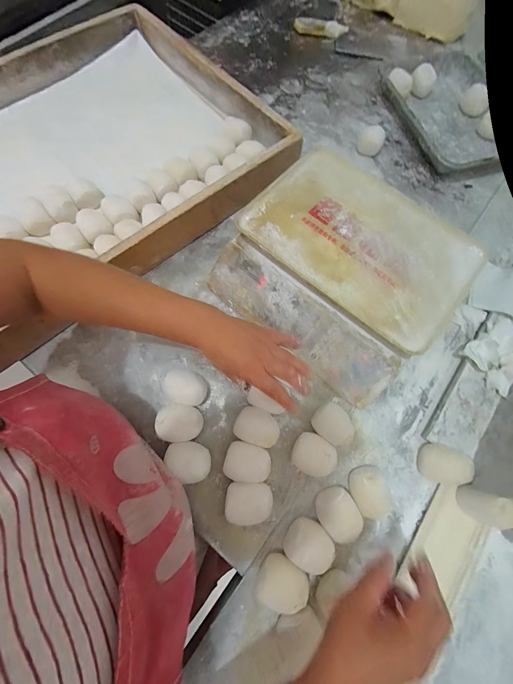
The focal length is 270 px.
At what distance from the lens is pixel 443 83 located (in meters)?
0.687

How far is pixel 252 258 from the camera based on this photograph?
43.2cm

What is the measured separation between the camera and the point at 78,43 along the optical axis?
58.4 cm

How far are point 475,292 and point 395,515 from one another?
40.8 cm

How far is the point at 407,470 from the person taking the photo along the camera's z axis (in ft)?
1.359

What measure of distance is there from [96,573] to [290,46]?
113.7 centimetres

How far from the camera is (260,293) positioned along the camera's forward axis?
1.453 ft

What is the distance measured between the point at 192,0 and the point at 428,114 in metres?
1.427

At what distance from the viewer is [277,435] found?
392 millimetres

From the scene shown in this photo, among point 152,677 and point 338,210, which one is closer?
point 152,677

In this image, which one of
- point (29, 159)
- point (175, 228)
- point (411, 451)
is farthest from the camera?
point (29, 159)

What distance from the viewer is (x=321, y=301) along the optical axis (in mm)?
412

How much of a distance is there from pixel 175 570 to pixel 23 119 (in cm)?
88.7

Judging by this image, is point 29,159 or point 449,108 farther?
point 449,108

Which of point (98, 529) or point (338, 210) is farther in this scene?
point (338, 210)

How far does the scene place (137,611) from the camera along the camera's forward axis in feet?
0.737

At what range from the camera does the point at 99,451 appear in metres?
0.290

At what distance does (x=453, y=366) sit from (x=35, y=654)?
58.2 centimetres

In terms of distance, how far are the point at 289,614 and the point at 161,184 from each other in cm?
67.6

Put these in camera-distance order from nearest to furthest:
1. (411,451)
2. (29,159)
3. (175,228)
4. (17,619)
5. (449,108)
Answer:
(17,619)
(411,451)
(175,228)
(29,159)
(449,108)

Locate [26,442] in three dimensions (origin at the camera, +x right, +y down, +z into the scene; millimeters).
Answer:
(-179, 78, 212)

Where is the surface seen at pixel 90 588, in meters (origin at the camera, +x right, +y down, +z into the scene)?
(-0.124, 0.184, 0.204)

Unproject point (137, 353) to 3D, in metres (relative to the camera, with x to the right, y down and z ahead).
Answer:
(-0.198, 0.019, 0.455)
